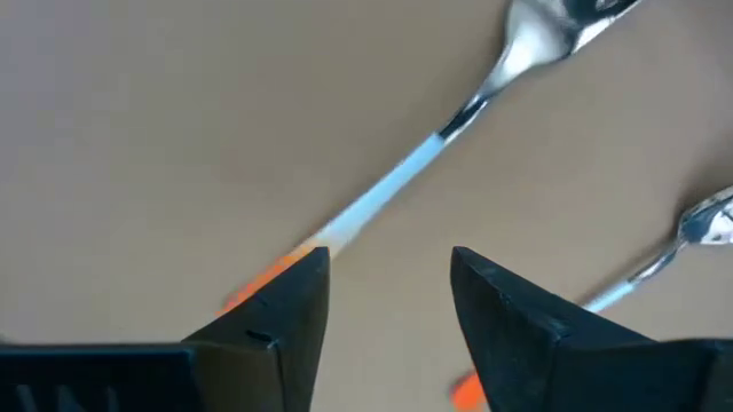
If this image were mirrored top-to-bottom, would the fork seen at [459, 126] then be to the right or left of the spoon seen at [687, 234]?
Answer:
left
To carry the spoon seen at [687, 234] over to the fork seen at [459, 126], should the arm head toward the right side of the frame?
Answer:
no
